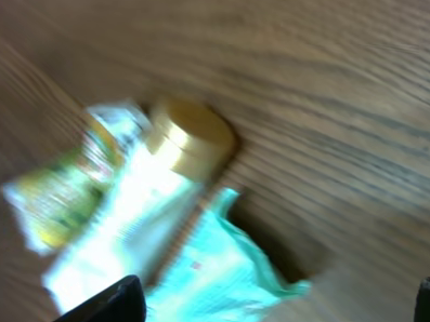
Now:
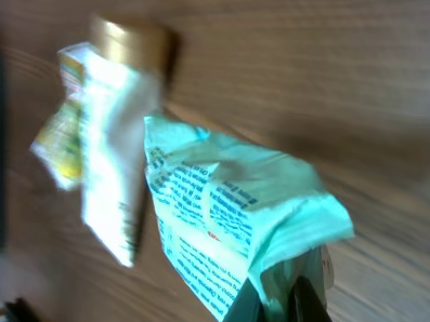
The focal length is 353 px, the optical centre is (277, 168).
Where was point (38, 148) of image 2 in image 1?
[14, 195]
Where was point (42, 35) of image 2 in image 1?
[44, 40]
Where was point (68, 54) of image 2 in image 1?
[99, 119]
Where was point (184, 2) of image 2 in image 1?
[260, 107]
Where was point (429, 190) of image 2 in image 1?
out of view
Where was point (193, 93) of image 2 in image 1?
[241, 209]
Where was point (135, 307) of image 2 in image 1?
out of view
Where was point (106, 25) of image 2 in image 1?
[172, 127]
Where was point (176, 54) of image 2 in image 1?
[231, 157]
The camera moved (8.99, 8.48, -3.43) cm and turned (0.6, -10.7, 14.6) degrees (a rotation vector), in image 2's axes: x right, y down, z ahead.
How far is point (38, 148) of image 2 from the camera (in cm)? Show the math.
In image 1: (14, 195)
Lens distortion: small
With the camera's turn undone = (14, 195) rotated by (-0.6, 10.7, -14.6) degrees = (118, 246)
Parallax in y = 246 - 148 = 98 px
Pixels from centre = 246 - 168 = 78 px
Depth = (focal length * move down - pixels from centre * move ahead) / parallax = (353 * 8.48 - 78 * (-3.43)) / 98 = (2993.44 - (-267.54)) / 98 = 3260.98 / 98 = 33.3 cm
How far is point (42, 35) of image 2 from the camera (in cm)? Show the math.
In image 1: (44, 40)
Lens distortion: small
With the camera's turn undone = (44, 40) rotated by (-0.6, 10.7, -14.6) degrees = (108, 105)
Parallax in y = 105 - 35 = 70 px
Pixels from centre = 105 - 168 = -63 px
Depth = (focal length * move down - pixels from centre * move ahead) / parallax = (353 * 8.48 - (-63) * (-3.43)) / 70 = (2993.44 - 216.09) / 70 = 2777.35 / 70 = 39.7 cm
